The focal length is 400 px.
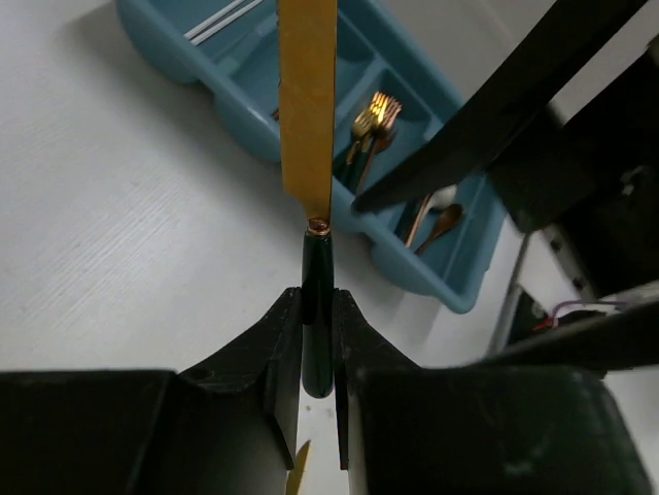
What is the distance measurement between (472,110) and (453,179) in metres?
0.037

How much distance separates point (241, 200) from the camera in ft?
1.456

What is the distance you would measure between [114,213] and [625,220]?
383mm

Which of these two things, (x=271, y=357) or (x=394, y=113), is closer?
(x=271, y=357)

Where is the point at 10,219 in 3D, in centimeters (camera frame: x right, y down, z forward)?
(-26.3, -2.8, 32.6)

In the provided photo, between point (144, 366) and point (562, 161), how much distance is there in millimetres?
347

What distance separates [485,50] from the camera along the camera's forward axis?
639 millimetres

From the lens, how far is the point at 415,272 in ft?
1.419

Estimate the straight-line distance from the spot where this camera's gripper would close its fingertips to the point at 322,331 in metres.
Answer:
0.013

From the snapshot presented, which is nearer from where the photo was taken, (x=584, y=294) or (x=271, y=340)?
(x=271, y=340)

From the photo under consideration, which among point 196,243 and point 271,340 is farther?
point 196,243

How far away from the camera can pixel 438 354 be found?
54.0 cm

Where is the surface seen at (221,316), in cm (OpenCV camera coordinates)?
(-10.9, 6.2, 39.8)

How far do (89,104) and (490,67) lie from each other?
0.584 meters

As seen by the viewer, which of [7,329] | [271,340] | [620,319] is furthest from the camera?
[7,329]

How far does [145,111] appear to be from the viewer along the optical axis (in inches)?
16.21

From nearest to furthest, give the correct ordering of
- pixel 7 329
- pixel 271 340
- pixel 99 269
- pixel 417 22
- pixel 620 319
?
pixel 271 340, pixel 620 319, pixel 7 329, pixel 99 269, pixel 417 22

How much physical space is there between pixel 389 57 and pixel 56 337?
51.0cm

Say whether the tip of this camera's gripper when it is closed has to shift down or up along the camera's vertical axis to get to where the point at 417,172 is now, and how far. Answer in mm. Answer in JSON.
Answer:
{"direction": "up", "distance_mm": 48}

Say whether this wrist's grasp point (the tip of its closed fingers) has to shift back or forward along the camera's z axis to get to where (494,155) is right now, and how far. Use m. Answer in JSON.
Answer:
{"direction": "forward", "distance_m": 0.035}

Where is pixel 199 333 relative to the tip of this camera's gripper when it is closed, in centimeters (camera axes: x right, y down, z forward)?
(-12.1, 6.0, 23.2)

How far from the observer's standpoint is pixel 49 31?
0.383 meters

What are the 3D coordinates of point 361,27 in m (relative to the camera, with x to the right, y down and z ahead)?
(0.040, -0.306, 0.542)

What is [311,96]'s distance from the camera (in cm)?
10.4

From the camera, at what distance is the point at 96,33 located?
0.406 meters

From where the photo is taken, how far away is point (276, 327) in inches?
4.05

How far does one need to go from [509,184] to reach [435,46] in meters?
0.574
